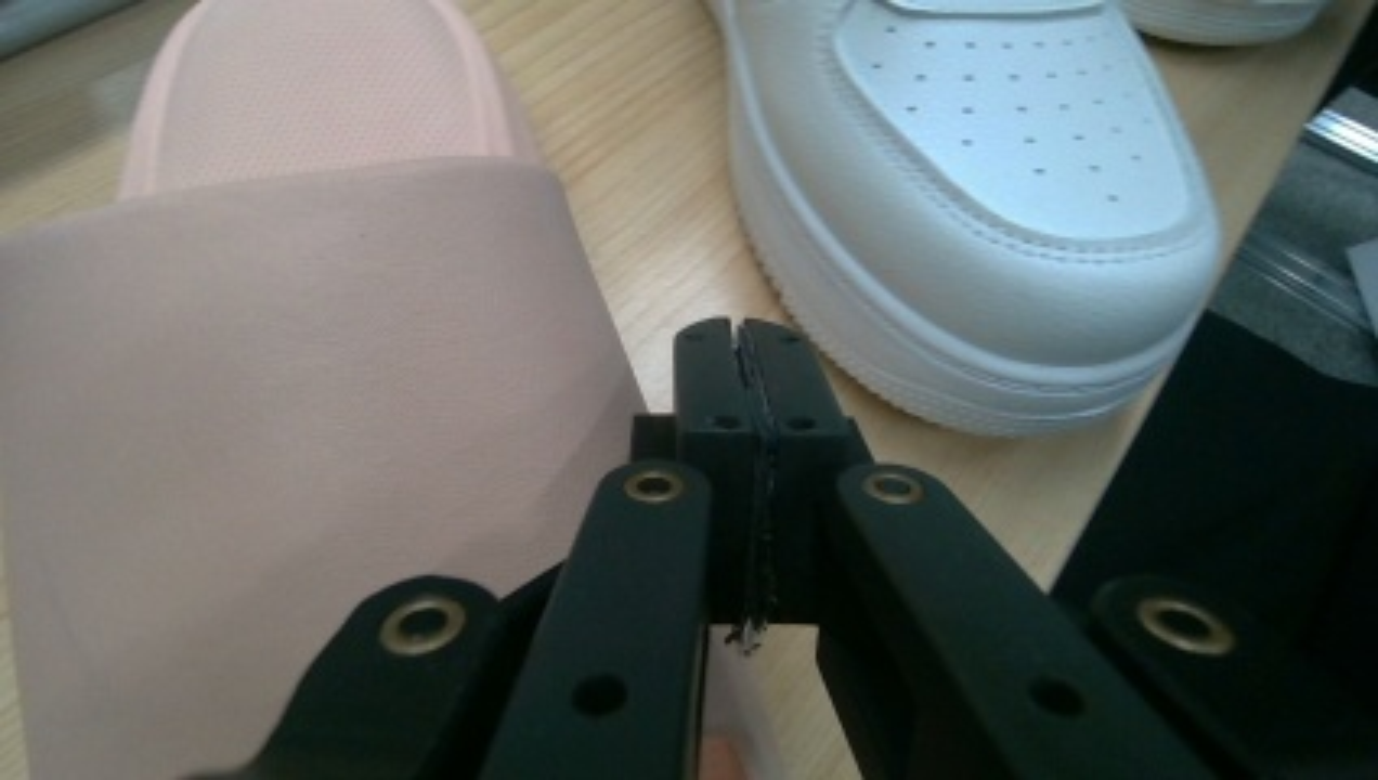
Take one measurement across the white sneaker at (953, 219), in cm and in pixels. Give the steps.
Actual span ~ 10.2 cm
Edges: (742, 219), (1217, 219)
Span in the image = 1217 - 742 = 475 px
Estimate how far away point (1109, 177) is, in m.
0.14
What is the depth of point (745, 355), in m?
0.11
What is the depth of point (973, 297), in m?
0.13
